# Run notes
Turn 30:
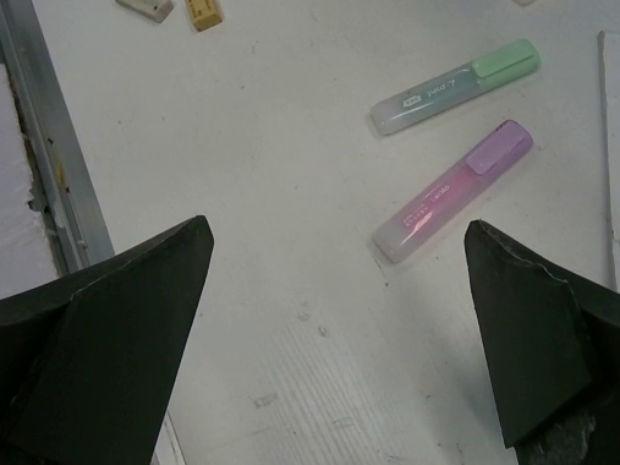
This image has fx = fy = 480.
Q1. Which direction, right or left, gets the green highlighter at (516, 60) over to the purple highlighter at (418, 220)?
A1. left

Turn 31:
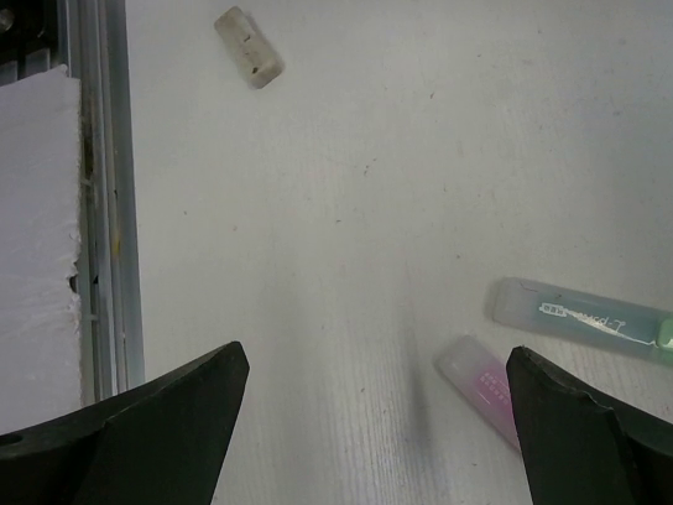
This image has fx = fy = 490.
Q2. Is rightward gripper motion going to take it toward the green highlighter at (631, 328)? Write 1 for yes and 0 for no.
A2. 1

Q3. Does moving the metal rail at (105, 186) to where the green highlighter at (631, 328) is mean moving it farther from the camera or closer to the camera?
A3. closer

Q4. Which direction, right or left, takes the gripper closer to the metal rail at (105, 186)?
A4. left

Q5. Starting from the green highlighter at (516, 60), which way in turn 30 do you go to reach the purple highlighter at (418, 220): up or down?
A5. down

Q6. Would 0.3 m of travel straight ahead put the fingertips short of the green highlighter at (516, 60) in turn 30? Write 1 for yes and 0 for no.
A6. 0

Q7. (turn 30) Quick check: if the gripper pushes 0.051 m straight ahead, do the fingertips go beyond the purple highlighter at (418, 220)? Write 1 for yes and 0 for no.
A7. 0

